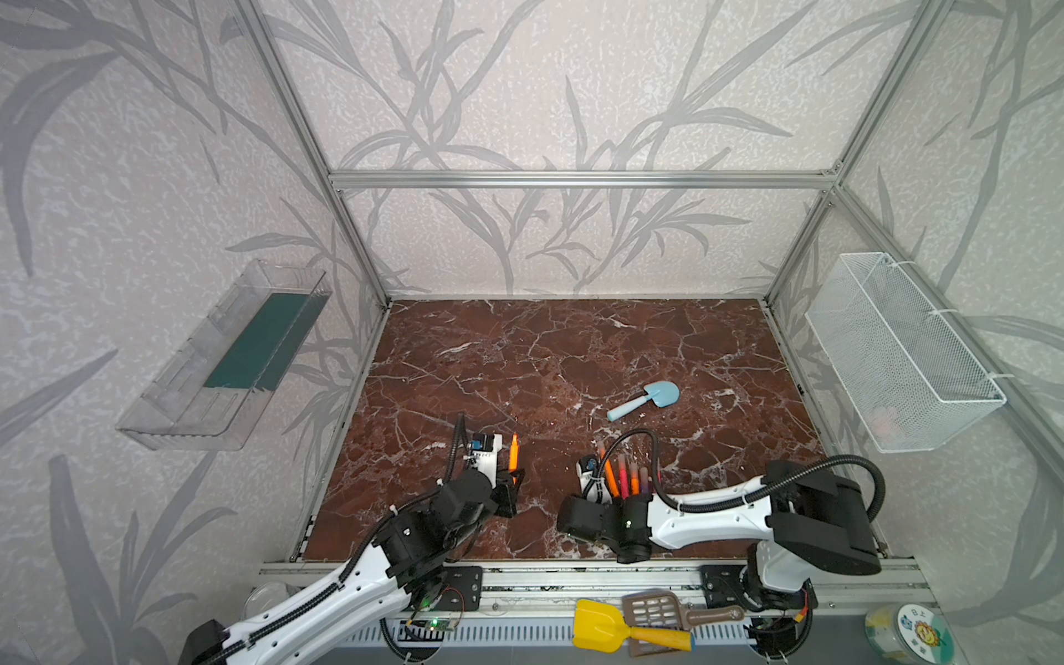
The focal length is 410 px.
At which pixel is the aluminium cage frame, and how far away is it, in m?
(591, 575), 0.781 m
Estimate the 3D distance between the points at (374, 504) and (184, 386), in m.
0.405
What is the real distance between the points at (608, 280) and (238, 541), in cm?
103.3
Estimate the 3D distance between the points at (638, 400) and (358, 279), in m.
0.837
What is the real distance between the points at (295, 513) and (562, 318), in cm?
78.4
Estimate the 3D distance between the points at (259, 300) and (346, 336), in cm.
32.3
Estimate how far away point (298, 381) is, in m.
0.893
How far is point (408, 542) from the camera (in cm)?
57.4
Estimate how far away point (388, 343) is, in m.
1.133
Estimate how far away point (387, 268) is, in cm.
119.0
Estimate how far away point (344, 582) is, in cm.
52.1
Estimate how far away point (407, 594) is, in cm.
62.0
